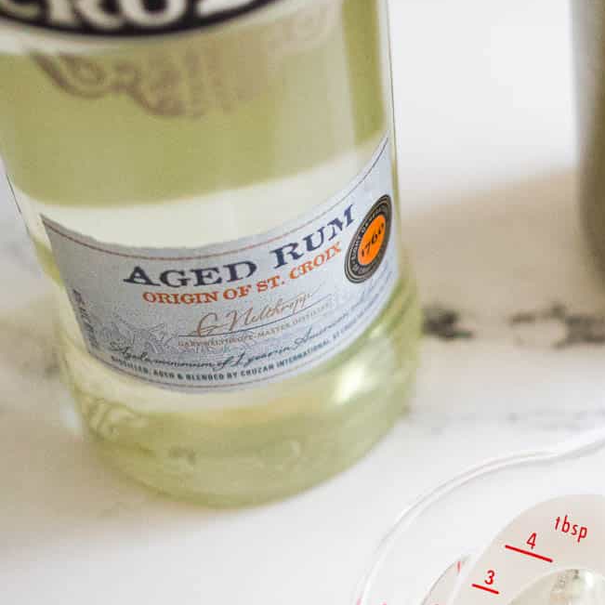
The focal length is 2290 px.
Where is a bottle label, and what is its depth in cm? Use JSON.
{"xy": [238, 294], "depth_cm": 40.6}
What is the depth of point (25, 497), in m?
0.452
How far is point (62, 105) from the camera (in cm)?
38.5
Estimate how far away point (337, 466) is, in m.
0.455
